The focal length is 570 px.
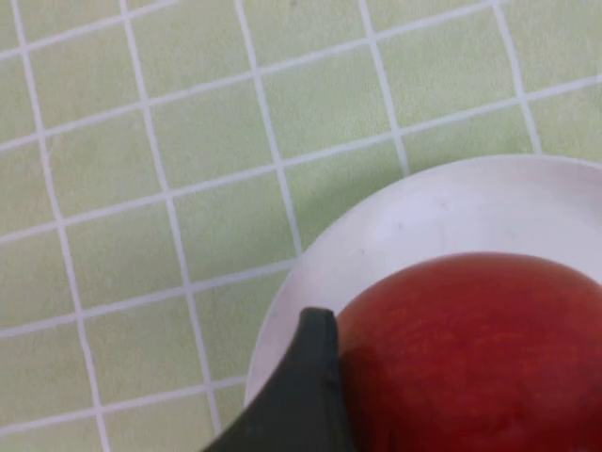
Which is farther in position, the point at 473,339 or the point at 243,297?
the point at 243,297

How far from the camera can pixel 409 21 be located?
0.230 m

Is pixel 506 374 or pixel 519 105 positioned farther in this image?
pixel 519 105

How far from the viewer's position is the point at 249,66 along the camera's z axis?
23.9 centimetres

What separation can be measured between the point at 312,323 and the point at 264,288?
129mm

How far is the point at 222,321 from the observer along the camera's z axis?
0.760ft

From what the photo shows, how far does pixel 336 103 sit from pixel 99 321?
0.440 feet

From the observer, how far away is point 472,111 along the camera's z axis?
222mm

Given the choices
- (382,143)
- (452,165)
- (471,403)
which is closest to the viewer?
(471,403)

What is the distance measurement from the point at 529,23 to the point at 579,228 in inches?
3.23

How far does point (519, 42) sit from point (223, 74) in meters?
0.119

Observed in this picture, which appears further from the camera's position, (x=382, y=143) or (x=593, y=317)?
(x=382, y=143)

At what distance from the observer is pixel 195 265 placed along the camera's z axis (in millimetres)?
236

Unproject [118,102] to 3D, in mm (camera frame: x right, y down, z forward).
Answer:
(-78, -57, 247)

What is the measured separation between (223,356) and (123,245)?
6.3 cm

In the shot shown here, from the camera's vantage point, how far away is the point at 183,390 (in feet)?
0.761

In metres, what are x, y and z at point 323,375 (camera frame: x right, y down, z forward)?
(0.004, 0.021, 0.082)

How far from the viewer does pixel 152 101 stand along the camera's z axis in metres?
0.245

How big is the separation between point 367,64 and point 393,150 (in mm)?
37

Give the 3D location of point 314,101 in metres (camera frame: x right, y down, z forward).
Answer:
(0.007, -0.054, 0.234)

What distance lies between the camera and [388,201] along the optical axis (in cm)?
21.0

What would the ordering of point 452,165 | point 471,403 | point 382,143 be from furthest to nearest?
point 382,143 → point 452,165 → point 471,403

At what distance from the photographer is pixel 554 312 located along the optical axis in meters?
0.089
